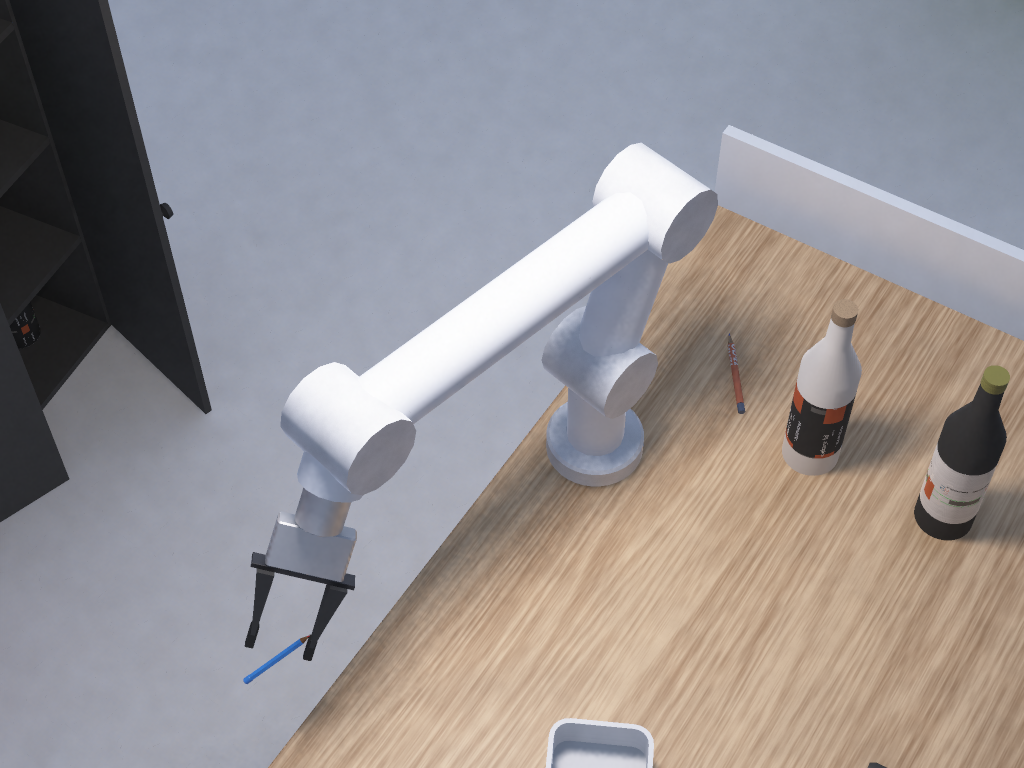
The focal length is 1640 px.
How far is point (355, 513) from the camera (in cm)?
288.1
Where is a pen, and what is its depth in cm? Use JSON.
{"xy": [736, 376], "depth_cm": 226.4}
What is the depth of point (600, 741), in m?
1.937
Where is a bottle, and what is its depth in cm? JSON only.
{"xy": [964, 461], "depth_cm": 197.7}
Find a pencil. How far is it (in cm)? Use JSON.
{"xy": [274, 660], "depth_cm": 187.2}
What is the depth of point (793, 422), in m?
2.121
